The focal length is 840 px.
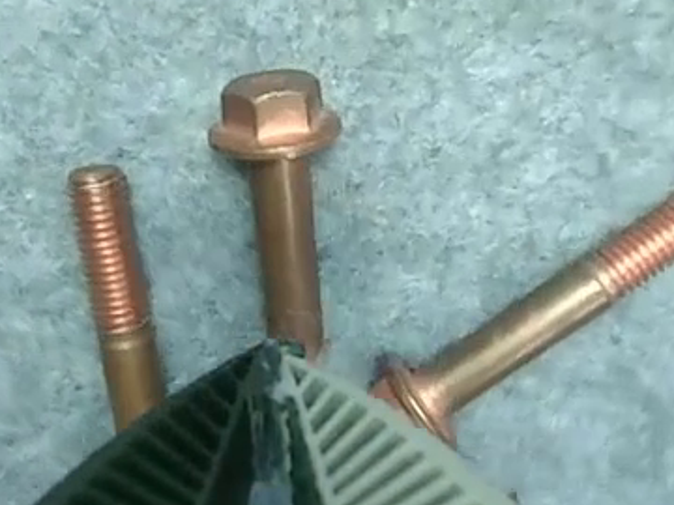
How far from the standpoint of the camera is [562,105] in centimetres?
14.1

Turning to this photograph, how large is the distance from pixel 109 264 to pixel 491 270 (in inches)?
2.62

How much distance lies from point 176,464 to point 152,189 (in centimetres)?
5.6

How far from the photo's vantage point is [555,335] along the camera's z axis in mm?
146

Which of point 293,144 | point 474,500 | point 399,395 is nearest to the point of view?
point 474,500

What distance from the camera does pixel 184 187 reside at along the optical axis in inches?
5.64

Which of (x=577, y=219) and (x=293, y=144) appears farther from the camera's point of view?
(x=577, y=219)

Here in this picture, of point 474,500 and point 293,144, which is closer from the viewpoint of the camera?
point 474,500

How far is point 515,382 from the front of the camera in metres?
0.159

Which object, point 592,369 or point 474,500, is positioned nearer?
point 474,500

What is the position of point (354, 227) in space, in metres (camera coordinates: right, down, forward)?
(0.003, -0.004, 0.147)

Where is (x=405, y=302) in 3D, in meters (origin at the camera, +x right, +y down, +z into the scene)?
(0.012, 0.009, 0.152)

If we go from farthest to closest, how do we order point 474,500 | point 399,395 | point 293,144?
1. point 399,395
2. point 293,144
3. point 474,500

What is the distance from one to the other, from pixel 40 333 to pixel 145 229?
0.029 metres

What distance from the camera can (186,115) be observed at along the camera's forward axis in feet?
0.456

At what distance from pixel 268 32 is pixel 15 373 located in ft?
0.255

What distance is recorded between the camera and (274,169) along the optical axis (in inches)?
5.14

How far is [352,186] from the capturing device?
14.4cm

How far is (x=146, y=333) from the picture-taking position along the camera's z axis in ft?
0.480

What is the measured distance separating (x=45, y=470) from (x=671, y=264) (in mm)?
121

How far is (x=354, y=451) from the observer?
0.349 ft

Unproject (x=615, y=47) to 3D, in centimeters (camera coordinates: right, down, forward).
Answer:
(4.5, -3.3, 13.8)

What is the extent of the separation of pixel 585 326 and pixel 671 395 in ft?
0.075
